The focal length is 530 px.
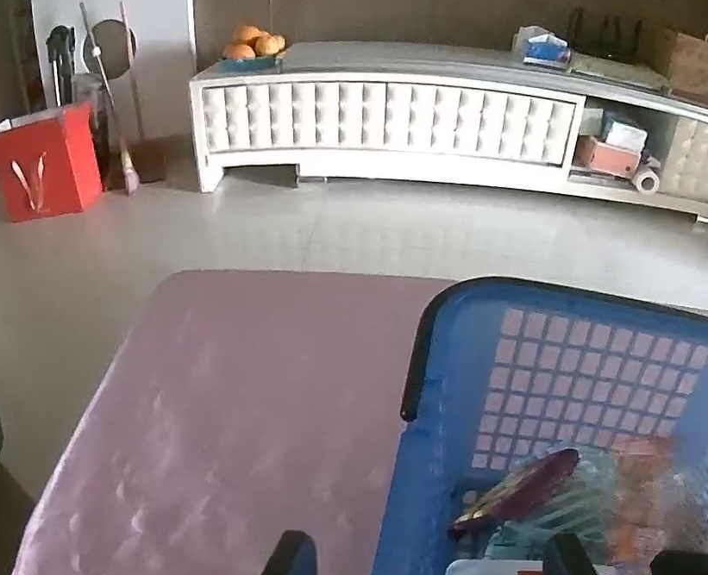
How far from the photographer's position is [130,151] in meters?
1.79

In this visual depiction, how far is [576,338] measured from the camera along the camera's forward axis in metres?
0.24

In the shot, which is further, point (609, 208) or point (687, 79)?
point (609, 208)

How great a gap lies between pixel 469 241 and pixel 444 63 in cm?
52.3

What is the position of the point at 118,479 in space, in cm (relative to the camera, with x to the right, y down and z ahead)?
(-15.2, 11.2, 29.4)

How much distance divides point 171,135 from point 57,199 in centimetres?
47.9

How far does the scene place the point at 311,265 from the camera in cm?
127.8

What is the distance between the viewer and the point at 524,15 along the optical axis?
151.1cm

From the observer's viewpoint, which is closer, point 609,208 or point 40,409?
point 40,409

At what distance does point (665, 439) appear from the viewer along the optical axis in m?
0.24

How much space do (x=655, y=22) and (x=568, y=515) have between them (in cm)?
182.8

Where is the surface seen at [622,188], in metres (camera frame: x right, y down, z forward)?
(0.814, -0.345, 1.487)

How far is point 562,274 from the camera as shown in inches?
49.10

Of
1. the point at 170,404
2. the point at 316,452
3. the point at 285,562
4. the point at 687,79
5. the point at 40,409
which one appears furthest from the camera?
the point at 687,79

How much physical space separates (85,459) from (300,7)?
1666mm

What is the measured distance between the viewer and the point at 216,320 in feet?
1.36

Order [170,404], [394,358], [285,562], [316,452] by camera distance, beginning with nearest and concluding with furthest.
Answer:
[285,562] → [316,452] → [170,404] → [394,358]

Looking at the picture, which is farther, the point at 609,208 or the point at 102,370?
the point at 609,208

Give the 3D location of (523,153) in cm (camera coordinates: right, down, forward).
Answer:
(48.0, -41.4, 147.8)

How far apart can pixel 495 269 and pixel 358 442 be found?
1016 mm

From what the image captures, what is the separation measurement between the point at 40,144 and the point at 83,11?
0.53 m

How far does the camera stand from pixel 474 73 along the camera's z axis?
4.458ft

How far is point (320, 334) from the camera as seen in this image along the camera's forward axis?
1.308ft
